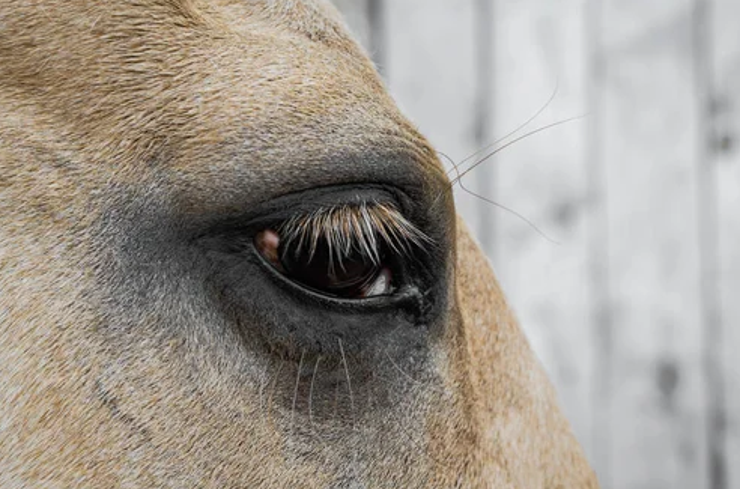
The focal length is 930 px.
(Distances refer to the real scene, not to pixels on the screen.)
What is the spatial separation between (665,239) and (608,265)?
17 cm

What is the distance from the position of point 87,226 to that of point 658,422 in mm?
1952

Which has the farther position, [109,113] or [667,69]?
[667,69]

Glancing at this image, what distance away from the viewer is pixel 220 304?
3.28 feet

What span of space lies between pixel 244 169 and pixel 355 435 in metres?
0.32

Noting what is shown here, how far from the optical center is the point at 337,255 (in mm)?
1039

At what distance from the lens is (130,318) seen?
96 cm

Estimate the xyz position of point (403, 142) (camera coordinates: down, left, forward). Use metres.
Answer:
(-0.12, -0.04, 1.05)

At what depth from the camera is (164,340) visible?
0.97 m

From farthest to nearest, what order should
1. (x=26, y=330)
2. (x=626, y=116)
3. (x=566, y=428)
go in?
(x=626, y=116), (x=566, y=428), (x=26, y=330)

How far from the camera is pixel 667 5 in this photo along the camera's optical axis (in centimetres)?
255

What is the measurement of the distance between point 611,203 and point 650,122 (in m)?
0.24

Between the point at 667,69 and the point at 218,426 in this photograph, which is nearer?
the point at 218,426

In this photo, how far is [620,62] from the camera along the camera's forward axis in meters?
2.52

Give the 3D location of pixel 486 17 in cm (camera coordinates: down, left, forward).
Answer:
(-59, -30, 245)

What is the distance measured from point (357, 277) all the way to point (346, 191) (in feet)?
0.37

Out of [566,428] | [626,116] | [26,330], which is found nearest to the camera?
[26,330]

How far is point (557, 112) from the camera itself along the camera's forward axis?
8.18ft

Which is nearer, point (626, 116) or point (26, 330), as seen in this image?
point (26, 330)

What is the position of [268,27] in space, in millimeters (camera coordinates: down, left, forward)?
(-251, 118, 1081)

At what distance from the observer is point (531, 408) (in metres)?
1.23

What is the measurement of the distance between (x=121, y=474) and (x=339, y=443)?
0.78 feet

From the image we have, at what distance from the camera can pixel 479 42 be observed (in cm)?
246
